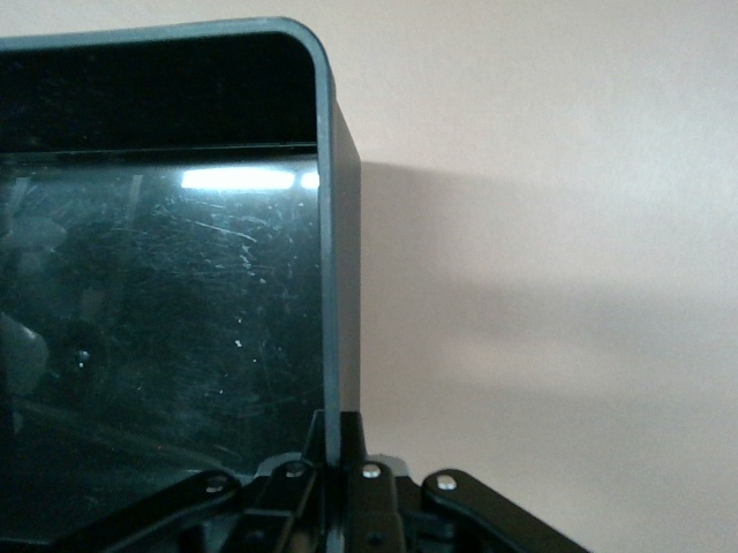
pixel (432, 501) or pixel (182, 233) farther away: pixel (182, 233)
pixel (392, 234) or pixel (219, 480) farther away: pixel (392, 234)
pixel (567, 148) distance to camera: 23 cm
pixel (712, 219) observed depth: 23 cm
